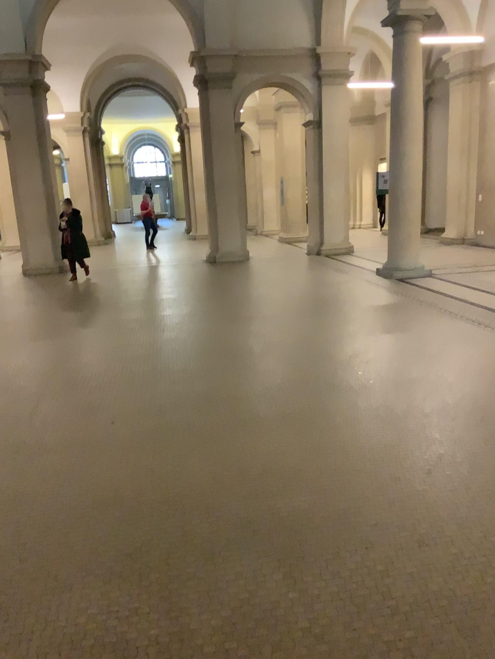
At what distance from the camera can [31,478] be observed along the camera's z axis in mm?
3146

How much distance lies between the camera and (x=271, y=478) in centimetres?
303

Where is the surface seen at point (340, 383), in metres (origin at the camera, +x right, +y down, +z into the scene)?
(0.76, 0.50, 4.42)

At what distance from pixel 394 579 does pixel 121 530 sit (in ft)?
4.15

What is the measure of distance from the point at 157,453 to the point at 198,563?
1.13 m

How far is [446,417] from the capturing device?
3.70m

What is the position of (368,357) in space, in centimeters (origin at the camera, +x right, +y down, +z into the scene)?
(111, 32, 498)

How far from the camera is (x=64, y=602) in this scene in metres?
2.17

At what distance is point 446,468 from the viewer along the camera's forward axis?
9.94 ft

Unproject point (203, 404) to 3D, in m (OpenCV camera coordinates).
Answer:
(-0.33, 0.63, 4.16)

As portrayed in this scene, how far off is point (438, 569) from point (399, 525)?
313 millimetres

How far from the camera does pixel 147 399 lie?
430 centimetres

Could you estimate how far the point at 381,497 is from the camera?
9.13 feet

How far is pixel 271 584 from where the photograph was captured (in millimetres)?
2207

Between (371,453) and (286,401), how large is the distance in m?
1.00

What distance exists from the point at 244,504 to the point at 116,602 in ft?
2.73

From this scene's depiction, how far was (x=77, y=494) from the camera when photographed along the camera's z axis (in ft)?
9.68

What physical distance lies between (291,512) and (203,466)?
0.71 m
